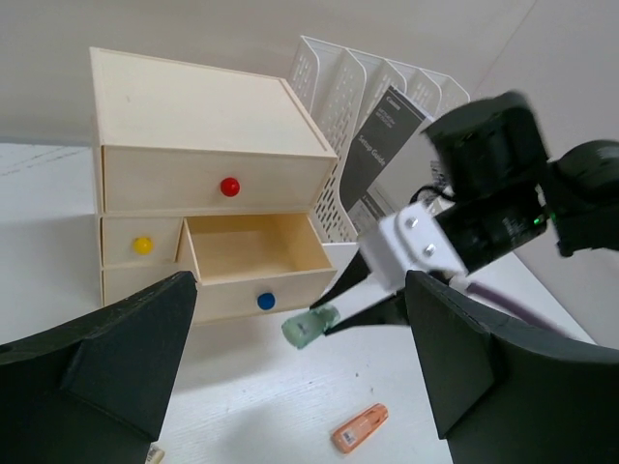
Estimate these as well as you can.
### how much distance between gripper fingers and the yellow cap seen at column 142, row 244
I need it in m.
0.29 m.

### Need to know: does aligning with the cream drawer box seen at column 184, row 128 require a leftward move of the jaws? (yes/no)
Yes.

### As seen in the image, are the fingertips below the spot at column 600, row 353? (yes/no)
No.

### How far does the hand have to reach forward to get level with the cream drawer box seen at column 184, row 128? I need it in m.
0.22 m.

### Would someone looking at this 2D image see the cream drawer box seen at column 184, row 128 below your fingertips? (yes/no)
No.

